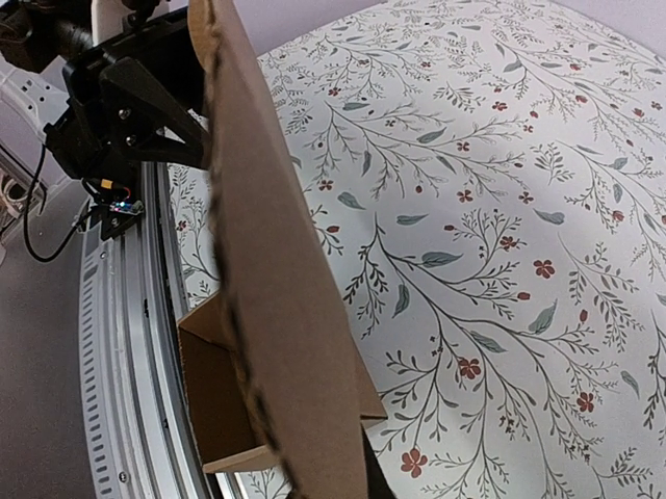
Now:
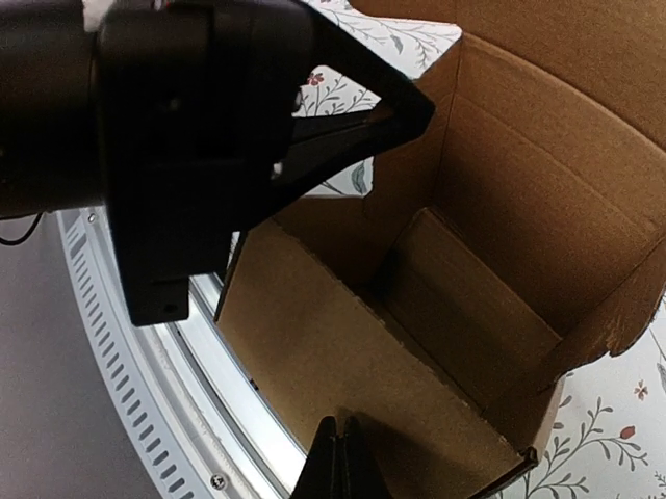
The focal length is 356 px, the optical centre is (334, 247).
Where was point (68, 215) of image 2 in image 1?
[90, 243]
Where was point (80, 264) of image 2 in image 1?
[88, 289]
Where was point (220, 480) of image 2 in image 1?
[124, 476]
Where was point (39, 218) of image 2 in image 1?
[68, 238]
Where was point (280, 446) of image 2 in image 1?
[164, 470]
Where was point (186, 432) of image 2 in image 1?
[116, 438]
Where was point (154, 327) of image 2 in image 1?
[118, 360]
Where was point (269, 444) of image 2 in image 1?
[158, 466]
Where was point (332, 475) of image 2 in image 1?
on the gripper
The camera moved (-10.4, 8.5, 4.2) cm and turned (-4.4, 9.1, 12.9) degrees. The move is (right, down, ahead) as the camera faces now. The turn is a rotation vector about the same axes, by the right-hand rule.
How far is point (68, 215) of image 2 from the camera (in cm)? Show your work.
Match in image 1: (90, 243)
Lens distortion: too large to triangulate
Depth: about 32.3 cm
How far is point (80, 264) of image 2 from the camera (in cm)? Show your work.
Match in image 1: (88, 289)
Lens distortion: too large to triangulate
Depth: about 28.6 cm
